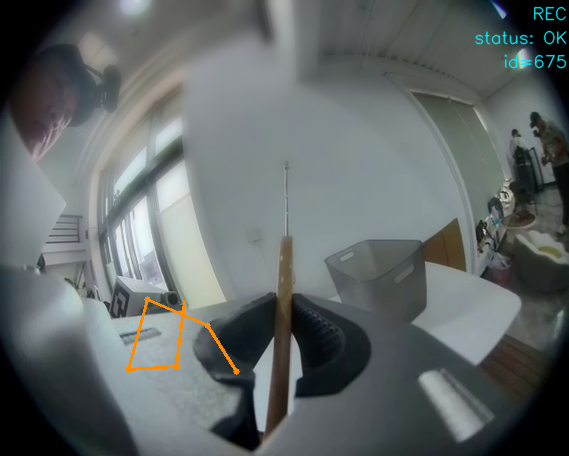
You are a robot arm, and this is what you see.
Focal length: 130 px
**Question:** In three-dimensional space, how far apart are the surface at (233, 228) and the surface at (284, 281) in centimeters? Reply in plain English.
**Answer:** Estimated: 85.4 cm.

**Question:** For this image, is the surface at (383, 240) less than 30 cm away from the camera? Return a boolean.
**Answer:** False

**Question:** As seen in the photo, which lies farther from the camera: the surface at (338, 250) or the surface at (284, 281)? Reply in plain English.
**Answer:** Farther: the surface at (338, 250)

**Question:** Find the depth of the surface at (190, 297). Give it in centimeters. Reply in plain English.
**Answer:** Somewhere near 127.6 cm.

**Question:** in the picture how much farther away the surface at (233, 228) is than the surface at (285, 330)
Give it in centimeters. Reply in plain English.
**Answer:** 79.3 cm farther.

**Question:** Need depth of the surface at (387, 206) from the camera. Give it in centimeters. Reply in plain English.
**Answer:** It's about 79.3 cm away.

